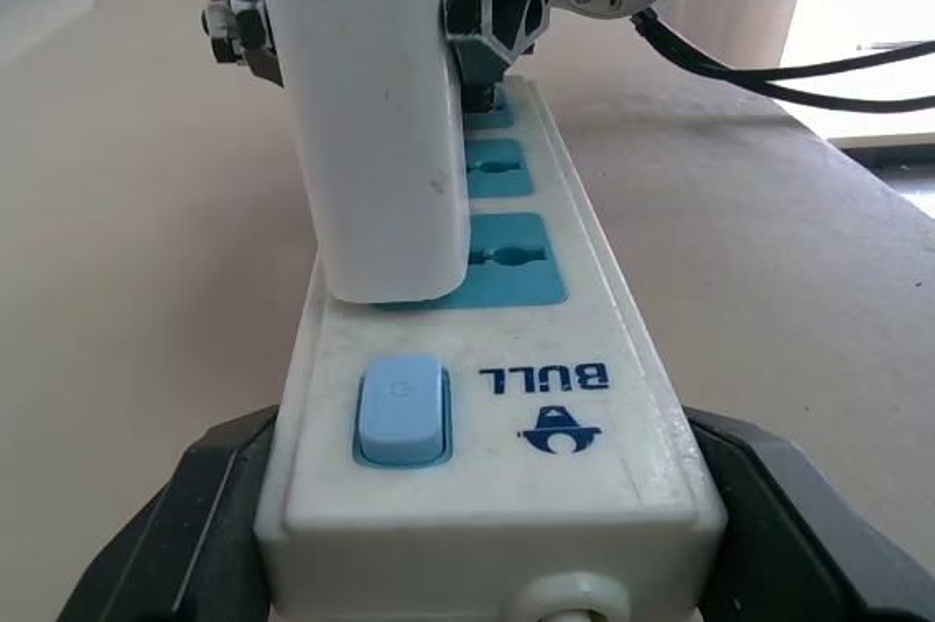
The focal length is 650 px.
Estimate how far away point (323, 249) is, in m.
0.107
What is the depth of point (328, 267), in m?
0.108
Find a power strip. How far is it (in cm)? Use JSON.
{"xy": [570, 497], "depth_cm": 7.9}
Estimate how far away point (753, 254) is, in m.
0.186
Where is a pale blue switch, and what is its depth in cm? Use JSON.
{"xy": [402, 415], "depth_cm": 8.8}
